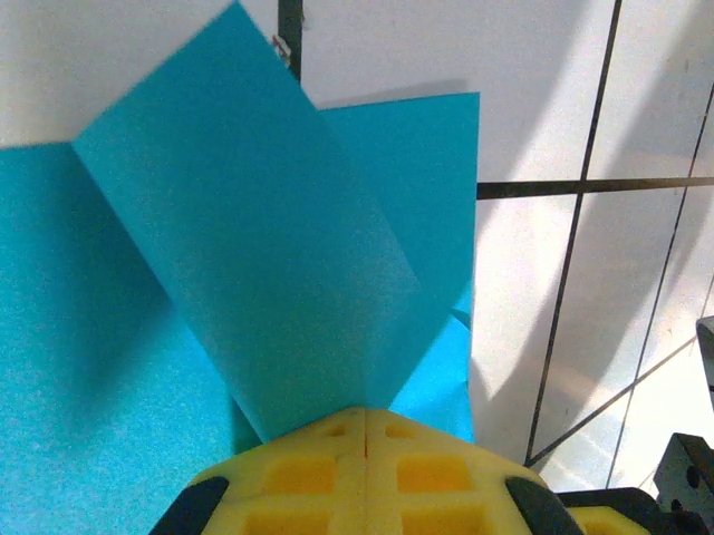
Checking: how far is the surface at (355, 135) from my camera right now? Around 7.3cm.
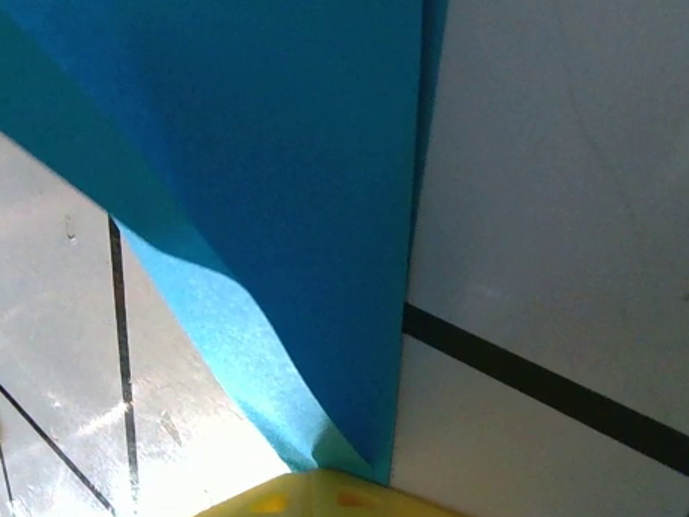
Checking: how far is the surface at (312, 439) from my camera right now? Around 8.4cm.
